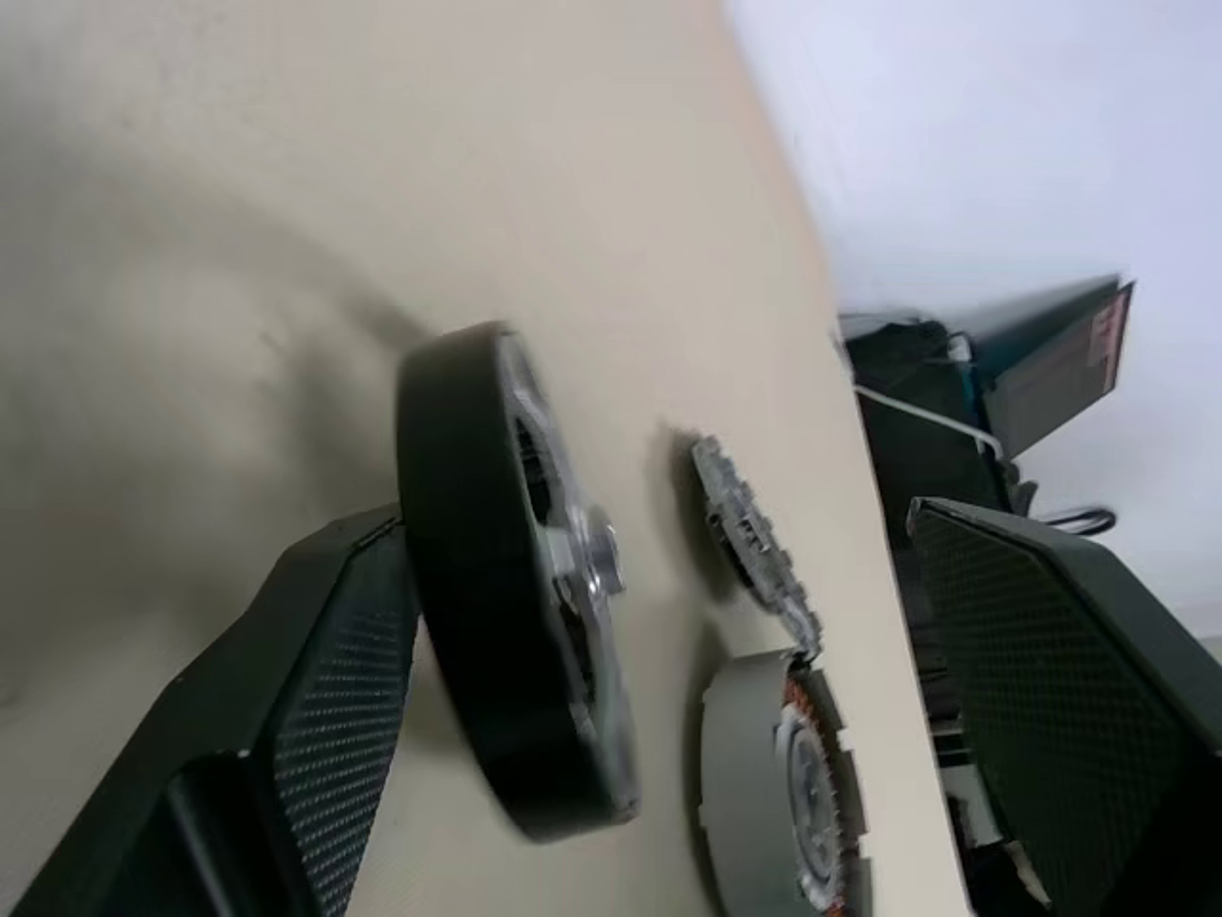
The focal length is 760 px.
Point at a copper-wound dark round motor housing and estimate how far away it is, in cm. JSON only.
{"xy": [516, 562], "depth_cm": 8.6}
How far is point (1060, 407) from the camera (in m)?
0.900
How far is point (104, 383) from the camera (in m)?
0.091
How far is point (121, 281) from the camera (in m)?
0.096
